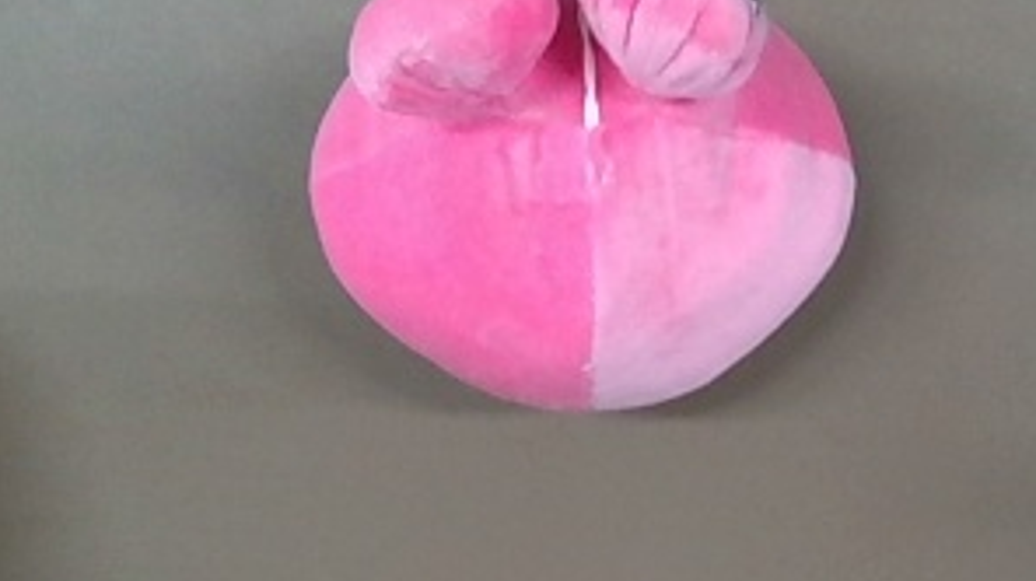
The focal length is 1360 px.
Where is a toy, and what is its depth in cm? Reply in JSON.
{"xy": [589, 183], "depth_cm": 40.1}
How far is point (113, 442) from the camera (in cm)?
56.7
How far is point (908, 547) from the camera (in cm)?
57.0
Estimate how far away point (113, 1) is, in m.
0.530
